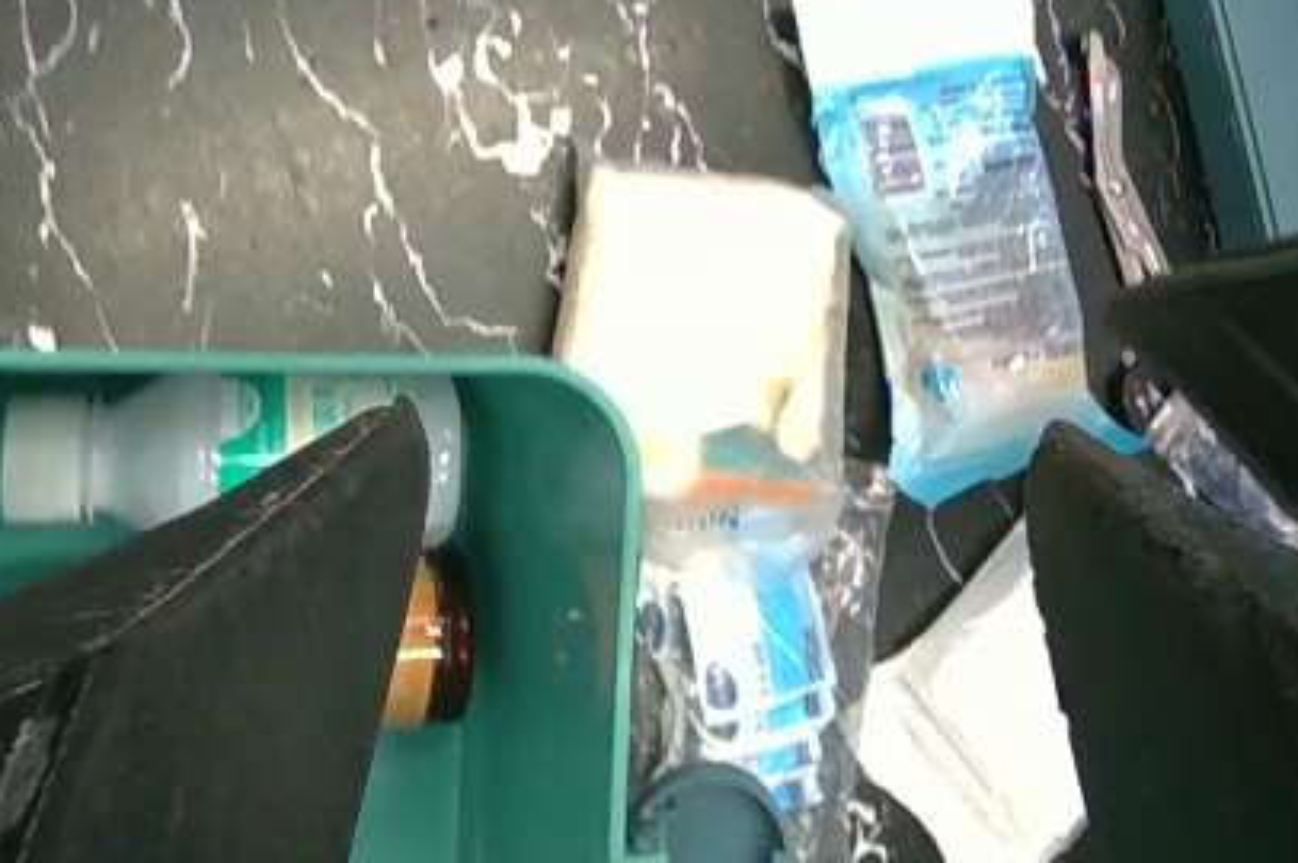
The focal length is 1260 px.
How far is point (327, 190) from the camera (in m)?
0.334
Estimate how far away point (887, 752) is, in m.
0.394
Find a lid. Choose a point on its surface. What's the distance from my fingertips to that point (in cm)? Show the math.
Where the fingertips would meet: pixel (719, 443), depth ≈ 14.9 cm
Lid: pixel (43, 465), depth ≈ 27.2 cm
Forward = object depth - fingertip depth = 27.2 - 14.9 = 12.3 cm
Right of the fingertips ≈ -14.9 cm
Down from the fingertips ≈ 2.1 cm
Total distance = sqrt(forward^2 + right^2 + down^2) = sqrt(12.3^2 + (-14.9)^2 + 2.1^2) = 19.4 cm
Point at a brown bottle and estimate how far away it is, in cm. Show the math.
Position in the image: (433, 656)
Edge pixels: (422, 724), (456, 555)
Apparent span = sqrt((456 - 422)^2 + (724 - 555)^2) = 172 px
Real span ≈ 4.0 cm
Distance from the camera = focal length * real span / apparent span = 1260 * 4.0 / 172 = 29.3 cm
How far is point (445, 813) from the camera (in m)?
0.341
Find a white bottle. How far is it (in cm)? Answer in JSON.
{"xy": [151, 458], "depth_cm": 27.7}
